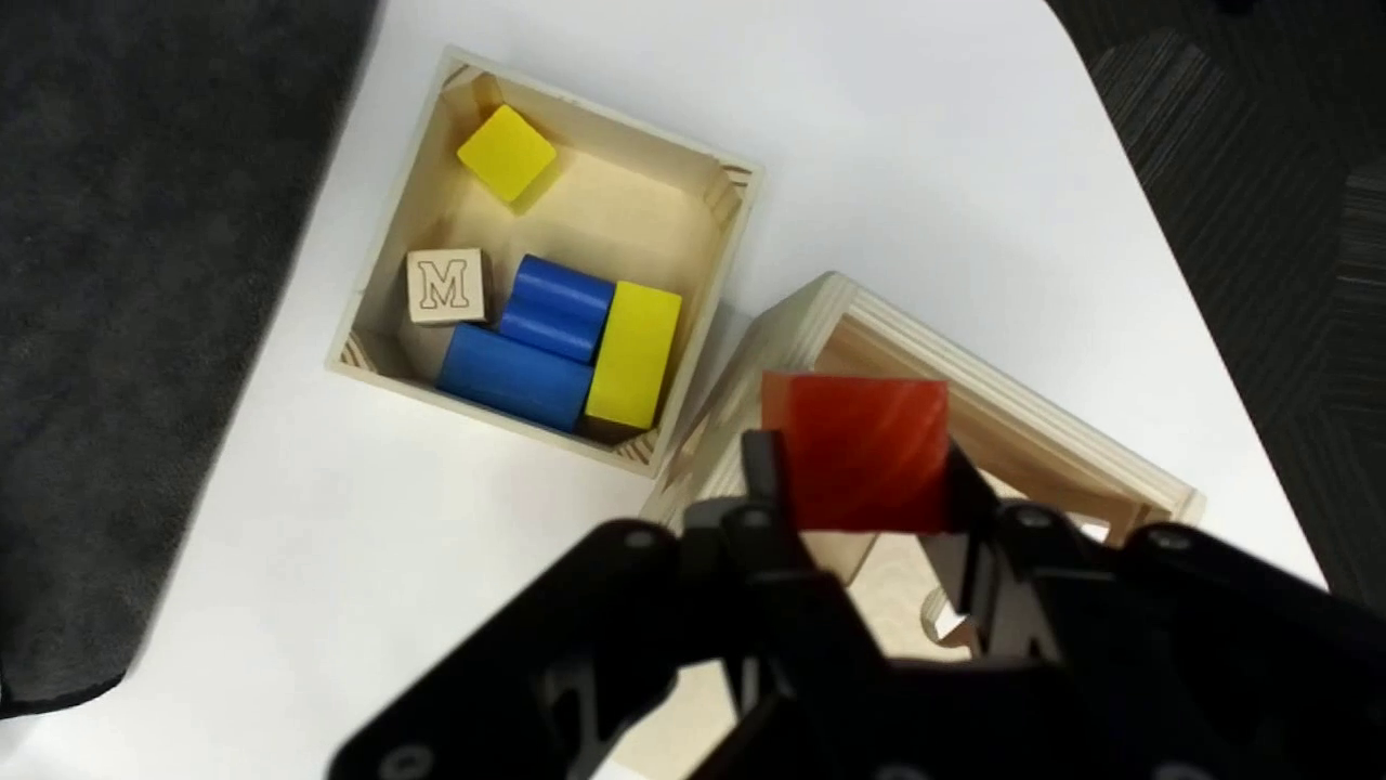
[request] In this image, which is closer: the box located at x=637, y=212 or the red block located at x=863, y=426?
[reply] the red block
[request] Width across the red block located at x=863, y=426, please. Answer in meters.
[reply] around 0.031 meters
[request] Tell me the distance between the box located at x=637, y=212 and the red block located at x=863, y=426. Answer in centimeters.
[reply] around 24.5 centimeters
